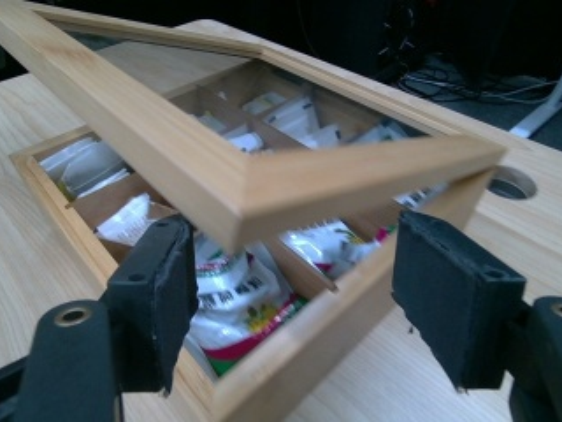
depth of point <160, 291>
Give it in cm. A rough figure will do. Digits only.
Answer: 7
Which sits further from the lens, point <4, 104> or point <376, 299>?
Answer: point <4, 104>
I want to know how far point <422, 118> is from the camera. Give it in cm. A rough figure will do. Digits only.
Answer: 28
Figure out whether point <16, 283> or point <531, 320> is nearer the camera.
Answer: point <531, 320>
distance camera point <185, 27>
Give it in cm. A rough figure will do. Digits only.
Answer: 62
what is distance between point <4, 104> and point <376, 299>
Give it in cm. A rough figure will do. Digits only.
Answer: 48
